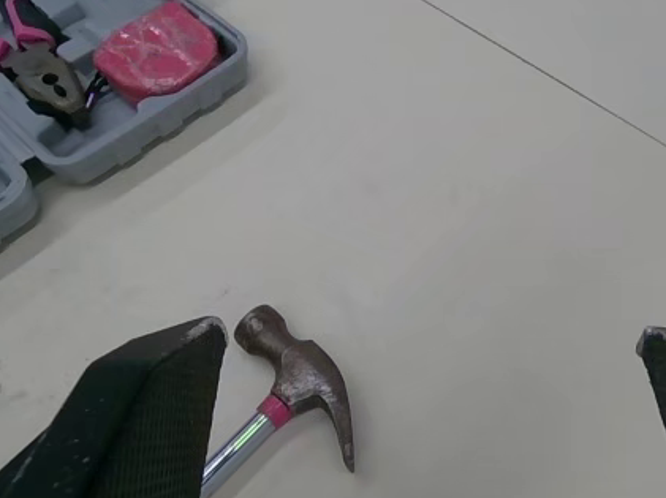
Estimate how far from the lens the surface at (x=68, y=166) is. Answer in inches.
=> Roughly 11.7 inches.
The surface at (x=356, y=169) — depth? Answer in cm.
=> Roughly 30.4 centimeters.
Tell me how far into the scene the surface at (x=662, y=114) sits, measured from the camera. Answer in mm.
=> Roughly 317 millimeters.
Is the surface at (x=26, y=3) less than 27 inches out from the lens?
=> Yes.
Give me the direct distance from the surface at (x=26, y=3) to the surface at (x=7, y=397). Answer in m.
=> Roughly 0.220 meters.
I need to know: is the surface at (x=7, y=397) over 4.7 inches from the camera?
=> Yes.
